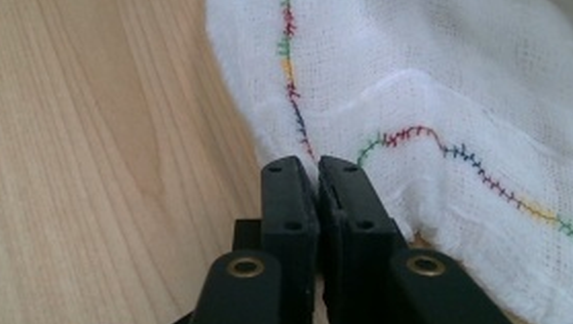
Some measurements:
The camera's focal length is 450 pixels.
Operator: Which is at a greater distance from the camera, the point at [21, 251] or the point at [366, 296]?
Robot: point at [21, 251]
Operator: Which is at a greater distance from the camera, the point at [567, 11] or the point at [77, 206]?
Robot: point at [567, 11]
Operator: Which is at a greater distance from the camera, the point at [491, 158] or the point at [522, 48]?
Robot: point at [522, 48]
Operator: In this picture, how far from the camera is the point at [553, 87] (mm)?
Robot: 128
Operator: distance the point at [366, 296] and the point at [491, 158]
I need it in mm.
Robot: 57
